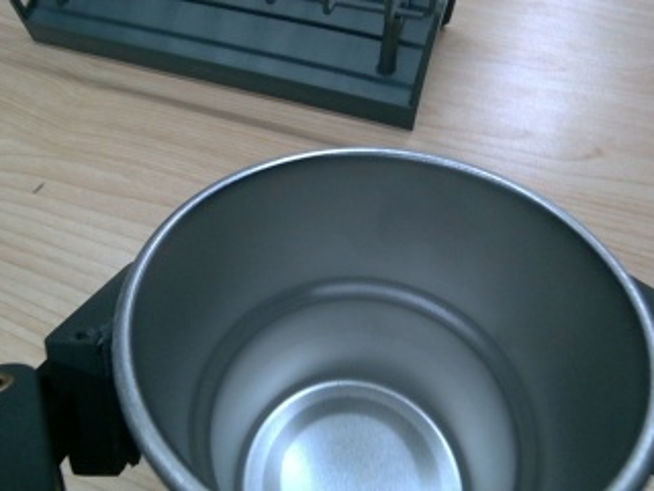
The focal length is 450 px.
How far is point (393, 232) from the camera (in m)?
0.097
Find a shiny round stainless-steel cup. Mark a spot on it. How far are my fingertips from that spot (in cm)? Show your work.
Where the fingertips would meet: pixel (359, 271), depth ≈ 11.2 cm
Shiny round stainless-steel cup: pixel (387, 334), depth ≈ 10.7 cm
Ahead = object depth - fingertip depth = 10.7 - 11.2 = -0.5 cm
Right of the fingertips ≈ 0.6 cm
Down from the fingertips ≈ 1.5 cm
Total distance = √(ahead² + right² + down²) = √((-0.5)² + 0.6² + 1.5²) = 1.7 cm
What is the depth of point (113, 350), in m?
0.063
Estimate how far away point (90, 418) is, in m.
0.068
